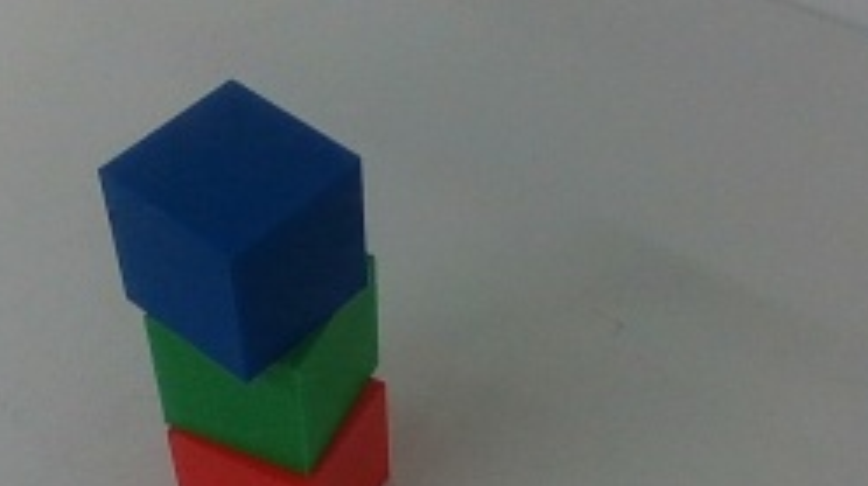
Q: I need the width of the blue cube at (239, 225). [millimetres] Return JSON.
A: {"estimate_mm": 72}
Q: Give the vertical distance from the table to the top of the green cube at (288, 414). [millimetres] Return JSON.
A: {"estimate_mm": 101}
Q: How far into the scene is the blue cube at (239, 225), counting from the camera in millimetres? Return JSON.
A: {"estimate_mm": 402}
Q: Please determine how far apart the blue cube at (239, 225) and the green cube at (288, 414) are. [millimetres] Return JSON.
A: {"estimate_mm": 75}
